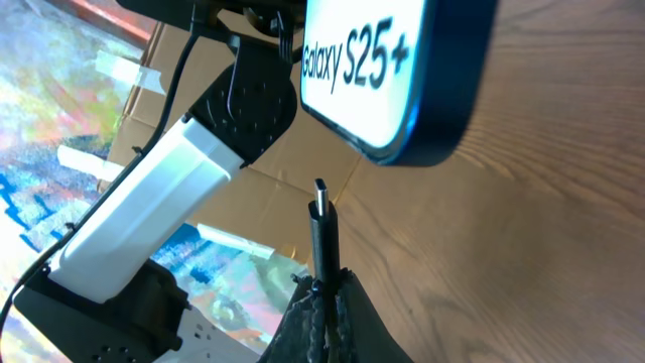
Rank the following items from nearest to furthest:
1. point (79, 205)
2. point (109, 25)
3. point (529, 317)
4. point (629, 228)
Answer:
point (629, 228)
point (529, 317)
point (109, 25)
point (79, 205)

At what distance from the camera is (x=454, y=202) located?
530 mm

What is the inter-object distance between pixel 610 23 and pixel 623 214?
260mm

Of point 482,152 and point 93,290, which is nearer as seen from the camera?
point 93,290

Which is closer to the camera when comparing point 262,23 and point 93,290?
point 262,23

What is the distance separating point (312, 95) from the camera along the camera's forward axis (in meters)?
0.083

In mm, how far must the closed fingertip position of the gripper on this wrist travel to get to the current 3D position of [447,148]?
70

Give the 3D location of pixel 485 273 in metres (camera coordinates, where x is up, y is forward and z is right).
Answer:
(-0.123, 0.426, 0.217)

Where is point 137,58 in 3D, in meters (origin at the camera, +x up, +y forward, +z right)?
(0.298, 0.797, -0.448)

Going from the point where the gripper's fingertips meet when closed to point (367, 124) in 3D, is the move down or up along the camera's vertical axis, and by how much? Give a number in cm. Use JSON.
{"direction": "up", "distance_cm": 4.3}

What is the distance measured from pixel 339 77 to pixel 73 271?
0.928 feet

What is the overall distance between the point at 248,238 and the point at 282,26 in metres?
0.815

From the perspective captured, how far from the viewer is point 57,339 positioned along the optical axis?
252 millimetres

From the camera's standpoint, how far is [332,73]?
2.61 inches

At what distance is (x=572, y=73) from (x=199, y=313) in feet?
1.817

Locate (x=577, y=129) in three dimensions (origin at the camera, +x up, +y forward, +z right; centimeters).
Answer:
(6.1, 39.2, 31.3)

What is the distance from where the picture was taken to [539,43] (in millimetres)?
501

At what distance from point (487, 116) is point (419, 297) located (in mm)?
317

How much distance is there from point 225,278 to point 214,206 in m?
0.230

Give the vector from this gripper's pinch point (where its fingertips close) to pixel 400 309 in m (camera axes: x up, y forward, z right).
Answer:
(-0.179, 0.445, 0.134)

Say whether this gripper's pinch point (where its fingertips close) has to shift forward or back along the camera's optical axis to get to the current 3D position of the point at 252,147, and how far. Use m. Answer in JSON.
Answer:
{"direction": "forward", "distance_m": 0.135}

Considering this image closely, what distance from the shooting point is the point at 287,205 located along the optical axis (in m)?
0.941

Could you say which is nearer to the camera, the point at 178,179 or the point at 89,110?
the point at 178,179

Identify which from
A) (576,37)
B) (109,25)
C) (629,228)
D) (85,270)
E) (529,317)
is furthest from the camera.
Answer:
(109,25)

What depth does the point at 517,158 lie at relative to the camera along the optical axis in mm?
453

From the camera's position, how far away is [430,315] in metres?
0.479

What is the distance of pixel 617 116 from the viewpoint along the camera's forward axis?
1.179 ft
